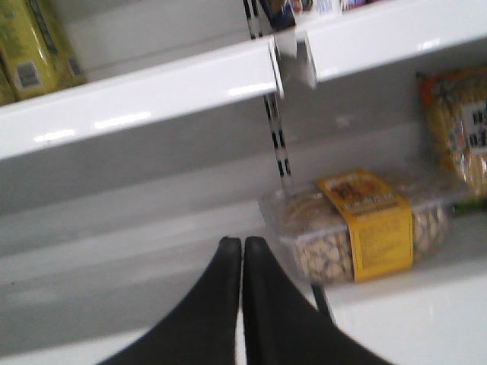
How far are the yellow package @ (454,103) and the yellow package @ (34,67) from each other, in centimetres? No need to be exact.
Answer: 55cm.
